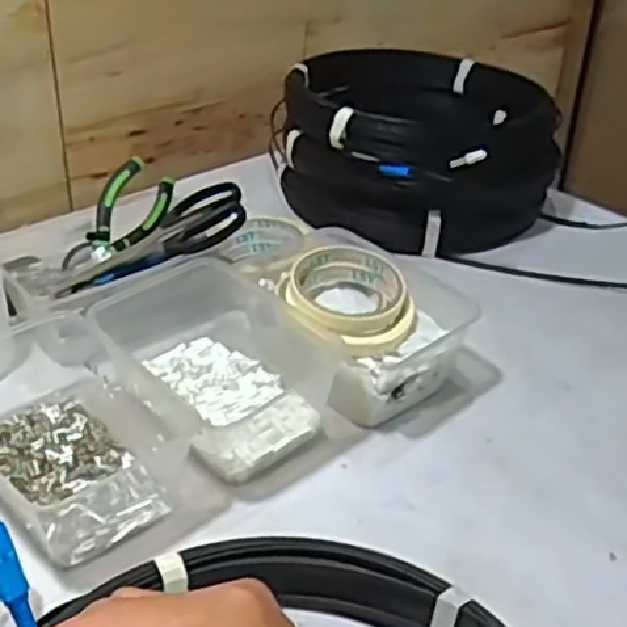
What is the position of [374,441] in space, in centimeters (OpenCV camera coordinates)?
(4.4, 9.3, 63.2)

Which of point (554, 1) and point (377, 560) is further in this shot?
point (554, 1)

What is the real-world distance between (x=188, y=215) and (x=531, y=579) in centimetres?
38.7

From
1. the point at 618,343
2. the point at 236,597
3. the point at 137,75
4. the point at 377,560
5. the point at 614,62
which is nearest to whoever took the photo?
the point at 236,597

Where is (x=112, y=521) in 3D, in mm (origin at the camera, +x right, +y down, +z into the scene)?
(-126, 130, 543)

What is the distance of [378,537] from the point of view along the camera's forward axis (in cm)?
56.0

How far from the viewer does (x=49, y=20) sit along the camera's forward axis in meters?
0.927

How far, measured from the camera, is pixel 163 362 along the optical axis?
2.160 ft

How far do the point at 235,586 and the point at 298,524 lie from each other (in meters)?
0.268

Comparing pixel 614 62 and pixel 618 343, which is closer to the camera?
pixel 618 343

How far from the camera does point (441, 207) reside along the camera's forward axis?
0.814m

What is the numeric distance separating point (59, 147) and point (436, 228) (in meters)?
0.454

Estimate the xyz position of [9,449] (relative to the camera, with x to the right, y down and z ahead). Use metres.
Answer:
(-0.204, 0.091, 0.585)

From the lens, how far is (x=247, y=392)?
638 millimetres

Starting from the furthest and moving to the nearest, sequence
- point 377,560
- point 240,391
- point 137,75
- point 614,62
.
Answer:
point 614,62
point 137,75
point 240,391
point 377,560

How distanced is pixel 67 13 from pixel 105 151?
16.4 cm

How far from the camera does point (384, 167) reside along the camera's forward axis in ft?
2.518

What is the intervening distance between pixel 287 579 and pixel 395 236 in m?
0.423

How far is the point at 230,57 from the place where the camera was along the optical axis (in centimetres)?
110.7

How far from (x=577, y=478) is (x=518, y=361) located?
0.457 ft

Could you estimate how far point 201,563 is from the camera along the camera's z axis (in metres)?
0.479

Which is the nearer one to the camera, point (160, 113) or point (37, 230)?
point (37, 230)

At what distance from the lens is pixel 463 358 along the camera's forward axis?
71.0 centimetres
